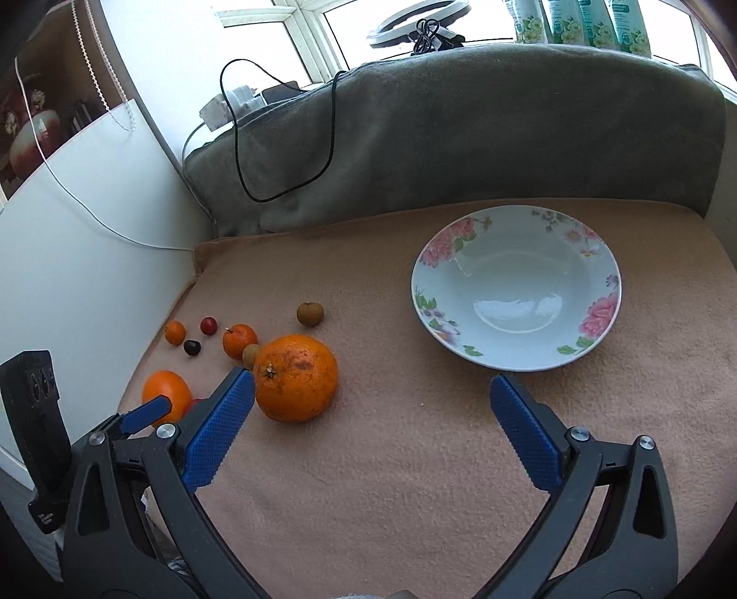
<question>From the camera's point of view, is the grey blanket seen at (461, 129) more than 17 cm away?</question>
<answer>yep</answer>
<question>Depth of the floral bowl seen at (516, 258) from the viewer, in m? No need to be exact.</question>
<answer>That's 0.24 m.</answer>
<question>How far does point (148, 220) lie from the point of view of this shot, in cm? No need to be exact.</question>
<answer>Roughly 38 cm.</answer>
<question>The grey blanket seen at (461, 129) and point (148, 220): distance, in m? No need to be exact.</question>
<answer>Looks like 0.50 m.</answer>
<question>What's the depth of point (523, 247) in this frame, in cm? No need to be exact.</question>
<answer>It's 24 cm away.</answer>
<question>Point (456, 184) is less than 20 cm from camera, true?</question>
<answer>nope</answer>
